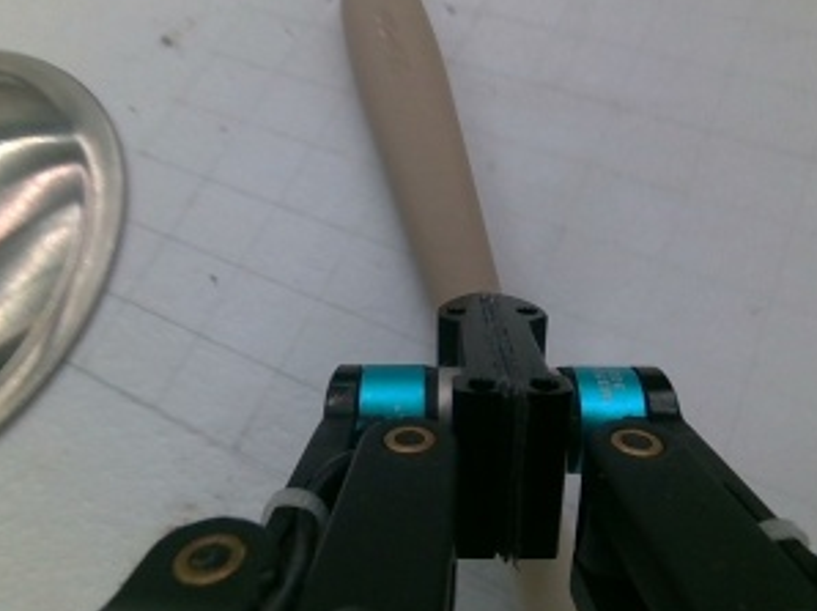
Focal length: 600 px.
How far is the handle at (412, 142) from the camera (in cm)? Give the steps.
Physical size ≈ 2.1 cm
Edges: (378, 152), (457, 130)
Size in pixels = √((457 - 378)² + (152 - 130)²) = 82 px
Depth = focal length × physical size / size in pixels = 600 × 2.1 / 82 = 15.4 cm
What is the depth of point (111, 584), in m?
0.125
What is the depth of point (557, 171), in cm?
15.0
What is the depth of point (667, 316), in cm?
13.2
